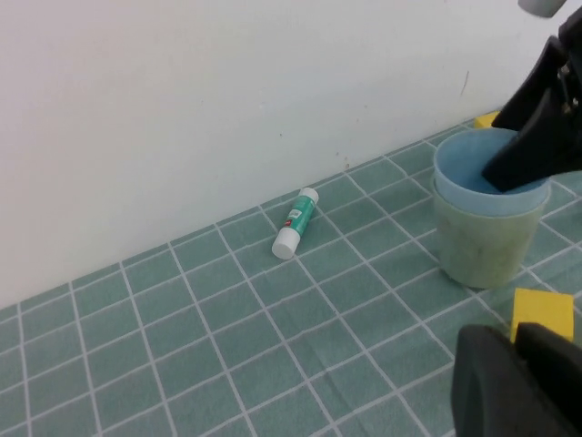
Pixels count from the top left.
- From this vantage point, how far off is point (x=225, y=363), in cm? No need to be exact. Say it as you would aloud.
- Forty-two centimetres.
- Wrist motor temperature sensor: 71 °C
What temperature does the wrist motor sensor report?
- 71 °C
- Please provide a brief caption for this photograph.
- Nested cups and a small tube on a gridded surface
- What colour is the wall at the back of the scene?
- The wall is white.
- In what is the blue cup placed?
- The blue cup is inside a pale greyish container.
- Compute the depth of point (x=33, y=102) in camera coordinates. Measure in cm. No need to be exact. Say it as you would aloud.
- Forty-three centimetres.
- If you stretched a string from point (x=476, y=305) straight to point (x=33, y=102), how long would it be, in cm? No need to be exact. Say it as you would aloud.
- Thirty-seven centimetres.
